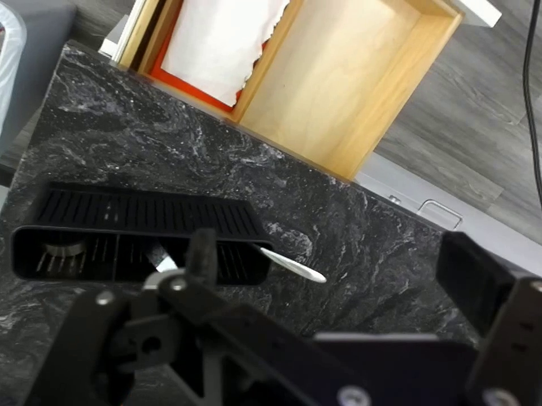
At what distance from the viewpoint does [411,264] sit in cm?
69.9

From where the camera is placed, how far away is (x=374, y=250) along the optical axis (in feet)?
2.18

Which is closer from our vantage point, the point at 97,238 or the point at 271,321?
the point at 271,321

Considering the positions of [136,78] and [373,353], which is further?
[136,78]

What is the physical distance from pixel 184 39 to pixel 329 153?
0.31 m

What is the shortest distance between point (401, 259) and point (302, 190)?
0.756 feet

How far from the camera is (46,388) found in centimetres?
7.6

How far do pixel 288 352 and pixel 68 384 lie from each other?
0.04 metres

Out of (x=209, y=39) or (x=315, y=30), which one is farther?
(x=315, y=30)

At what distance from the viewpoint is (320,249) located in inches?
25.01

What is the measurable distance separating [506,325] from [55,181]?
0.49 meters

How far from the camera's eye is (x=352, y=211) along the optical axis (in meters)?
0.62

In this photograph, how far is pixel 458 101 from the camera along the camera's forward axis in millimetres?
1535

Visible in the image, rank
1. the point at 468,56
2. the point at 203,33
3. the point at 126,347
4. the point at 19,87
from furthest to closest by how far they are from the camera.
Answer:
the point at 468,56, the point at 19,87, the point at 203,33, the point at 126,347

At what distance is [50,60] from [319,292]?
31.12 inches

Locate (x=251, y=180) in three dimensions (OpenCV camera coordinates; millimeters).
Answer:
(-26, -30, 544)

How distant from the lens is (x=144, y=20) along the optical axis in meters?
0.49

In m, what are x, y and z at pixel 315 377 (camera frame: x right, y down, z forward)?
(0.008, 0.031, 0.074)

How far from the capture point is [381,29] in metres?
0.65

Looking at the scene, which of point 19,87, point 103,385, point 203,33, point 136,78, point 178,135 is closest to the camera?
point 103,385

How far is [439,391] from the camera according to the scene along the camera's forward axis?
0.273 ft

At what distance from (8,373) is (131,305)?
0.64 m

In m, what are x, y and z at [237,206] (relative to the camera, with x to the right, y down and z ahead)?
(-0.043, 0.004, 0.535)
